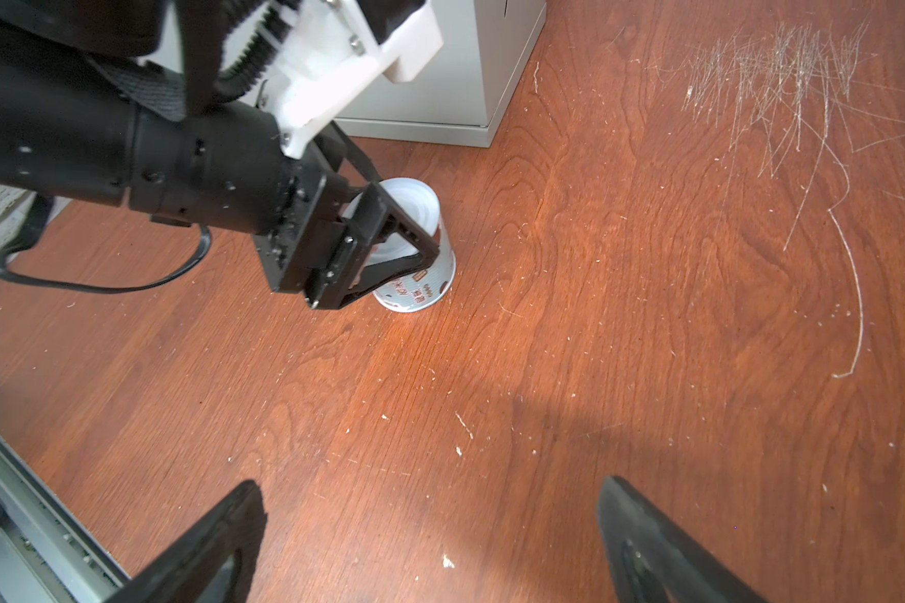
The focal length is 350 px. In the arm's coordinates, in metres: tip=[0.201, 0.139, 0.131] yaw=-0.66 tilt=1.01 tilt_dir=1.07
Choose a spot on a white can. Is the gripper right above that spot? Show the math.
White can: at (410, 293)
Where the gripper would land: (479, 505)
Offset right in the image ≈ -0.039 m
Offset up in the image ≈ 0.130 m
Image right, in the arm's axes = (cos(yaw), sin(yaw)) = (cos(-0.66), sin(-0.66)) = (0.790, -0.613)
Image up, in the arm's axes = (-sin(yaw), cos(yaw)) = (0.613, 0.790)
Move = offset right · image right + offset up · image up = -0.039 · (0.790, -0.613) + 0.130 · (0.613, 0.790) = (0.049, 0.127) m
Goal = tip + move = (0.201, 0.139) + (0.049, 0.127) = (0.250, 0.266) m
Length of the move = √(0.049² + 0.127²) = 0.136 m
Lined up (within 0.02 m)? 0.136 ≥ 0.02, so no
